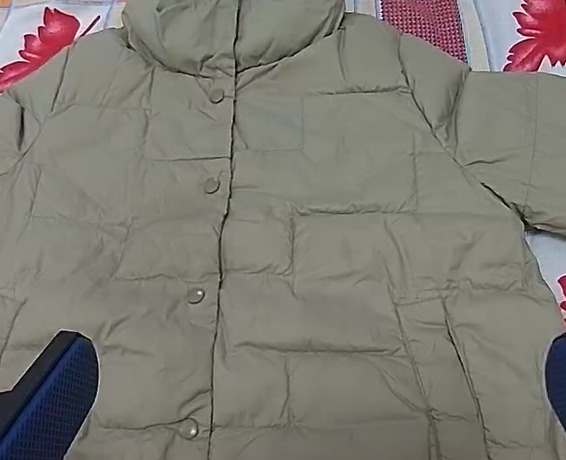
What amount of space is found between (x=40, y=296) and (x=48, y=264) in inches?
1.19

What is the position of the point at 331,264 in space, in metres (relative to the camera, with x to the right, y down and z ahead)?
(0.038, 0.027, 0.416)

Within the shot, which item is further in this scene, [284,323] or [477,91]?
[477,91]

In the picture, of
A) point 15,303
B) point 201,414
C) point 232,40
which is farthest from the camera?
point 232,40

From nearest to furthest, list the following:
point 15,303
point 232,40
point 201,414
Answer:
point 201,414 → point 15,303 → point 232,40

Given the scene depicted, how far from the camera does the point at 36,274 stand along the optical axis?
427 mm

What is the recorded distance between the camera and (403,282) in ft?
1.328

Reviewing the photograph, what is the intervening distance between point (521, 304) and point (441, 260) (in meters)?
0.074

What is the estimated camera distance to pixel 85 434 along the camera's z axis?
0.359 metres

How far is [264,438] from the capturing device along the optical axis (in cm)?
35.4

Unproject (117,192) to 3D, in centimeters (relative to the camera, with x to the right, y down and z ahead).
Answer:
(-14.7, -3.2, 46.0)

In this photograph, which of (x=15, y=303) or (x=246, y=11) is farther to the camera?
(x=246, y=11)

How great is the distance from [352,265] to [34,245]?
0.910 ft

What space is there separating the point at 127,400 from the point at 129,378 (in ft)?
0.056

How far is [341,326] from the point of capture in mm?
392

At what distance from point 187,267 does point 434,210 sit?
0.671ft

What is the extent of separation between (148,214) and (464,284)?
0.267 m

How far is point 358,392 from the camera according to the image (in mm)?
366

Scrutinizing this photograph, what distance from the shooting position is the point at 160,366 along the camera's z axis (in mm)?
379

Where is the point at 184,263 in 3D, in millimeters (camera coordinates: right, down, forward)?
(-80, 27, 426)

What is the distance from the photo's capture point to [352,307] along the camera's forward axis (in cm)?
39.8

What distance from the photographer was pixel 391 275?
0.407 meters

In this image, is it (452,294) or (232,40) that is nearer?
(452,294)
